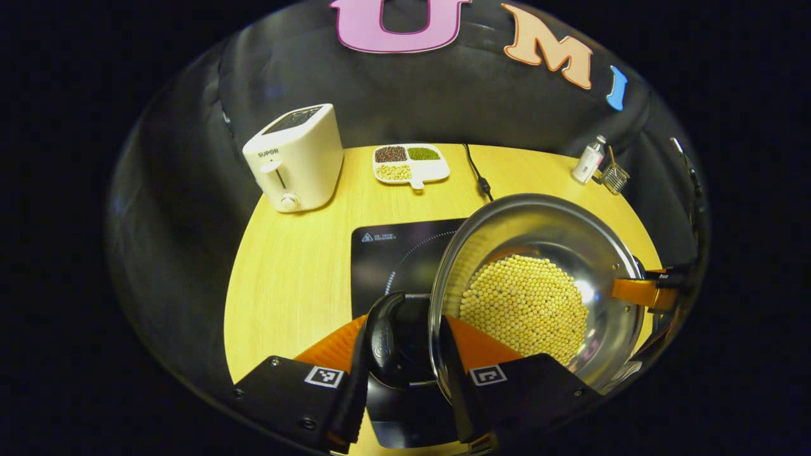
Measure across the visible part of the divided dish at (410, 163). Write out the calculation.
True size ≈ 15.4 cm
Edge pixels: (372, 166), (448, 166)
Size in the image = 448 − 372 = 76 px
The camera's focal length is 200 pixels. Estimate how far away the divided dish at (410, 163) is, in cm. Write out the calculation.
Depth = focal length × true size ÷ size in the image = 200 × 15.4 ÷ 76 = 40.5 cm
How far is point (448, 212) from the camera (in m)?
0.329
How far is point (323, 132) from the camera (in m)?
0.269
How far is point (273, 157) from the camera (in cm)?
21.5
